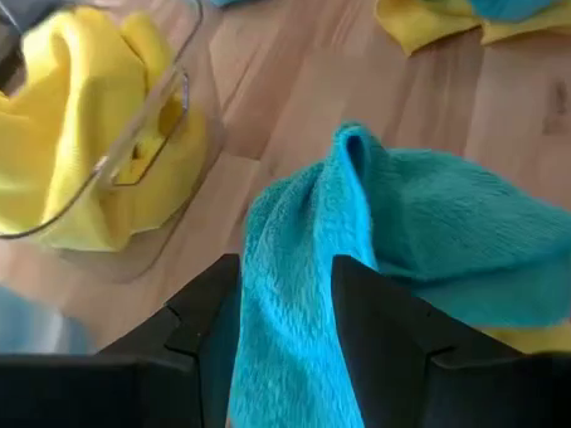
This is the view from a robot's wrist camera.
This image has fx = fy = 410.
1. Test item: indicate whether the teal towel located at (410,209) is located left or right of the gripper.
right
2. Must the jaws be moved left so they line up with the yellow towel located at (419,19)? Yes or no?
No.
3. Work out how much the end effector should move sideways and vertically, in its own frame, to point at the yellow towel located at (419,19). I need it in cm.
right by 12.2; up by 8.4
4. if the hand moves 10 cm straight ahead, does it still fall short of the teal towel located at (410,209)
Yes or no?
No.
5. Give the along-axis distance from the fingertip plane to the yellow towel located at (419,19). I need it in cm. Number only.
25.9
